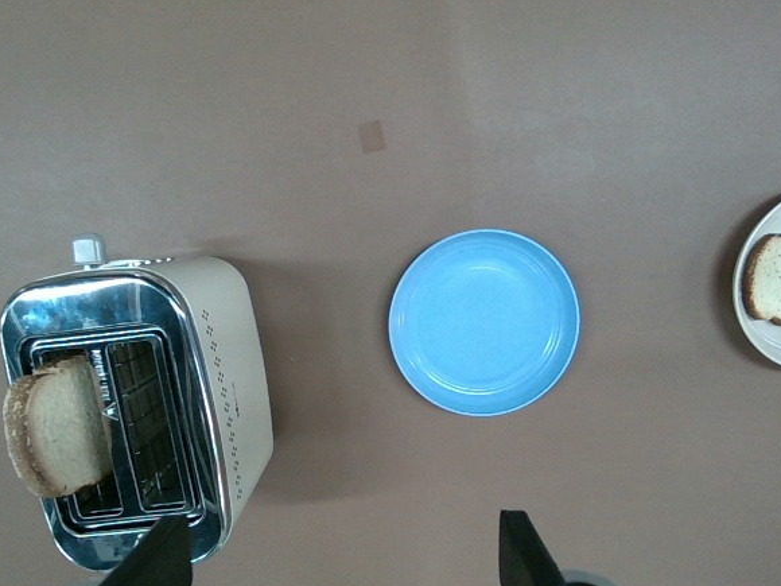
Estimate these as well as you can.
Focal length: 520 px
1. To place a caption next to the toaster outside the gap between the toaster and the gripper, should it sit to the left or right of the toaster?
left
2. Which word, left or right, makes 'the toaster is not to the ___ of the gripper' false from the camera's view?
left
